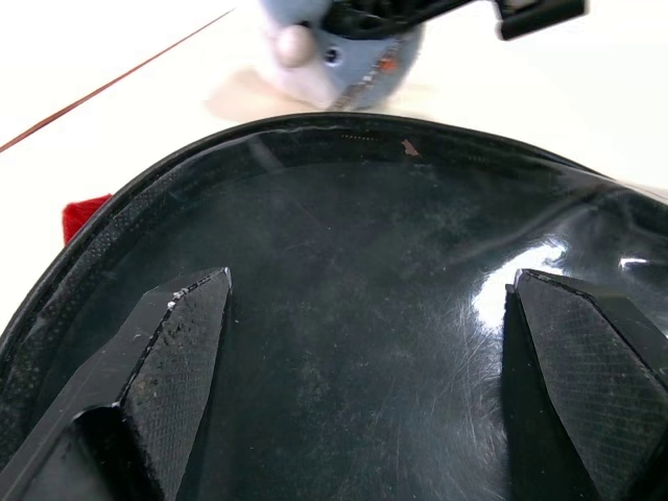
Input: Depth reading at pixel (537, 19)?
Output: The z-distance from the camera to pixel (537, 19) is 5.0 inches.
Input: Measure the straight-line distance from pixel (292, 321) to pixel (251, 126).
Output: Measured in 3D, the distance from pixel (292, 321) to pixel (251, 126) is 2.3 inches.
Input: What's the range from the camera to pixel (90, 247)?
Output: Seen from the camera, pixel (90, 247) lies at a depth of 3.8 inches.
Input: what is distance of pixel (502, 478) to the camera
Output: The estimated depth of pixel (502, 478) from the camera is 3.3 inches.
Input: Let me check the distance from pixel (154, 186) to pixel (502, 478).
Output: In the real scene, pixel (154, 186) and pixel (502, 478) are separated by 4.2 inches, point to point.
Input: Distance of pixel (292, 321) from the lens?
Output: From the viewpoint of this photo, pixel (292, 321) is 4.1 inches away.
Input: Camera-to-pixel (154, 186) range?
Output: Pixel (154, 186) is at a depth of 4.3 inches.
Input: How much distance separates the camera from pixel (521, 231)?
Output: Relative to the camera, pixel (521, 231) sits at a depth of 4.8 inches.
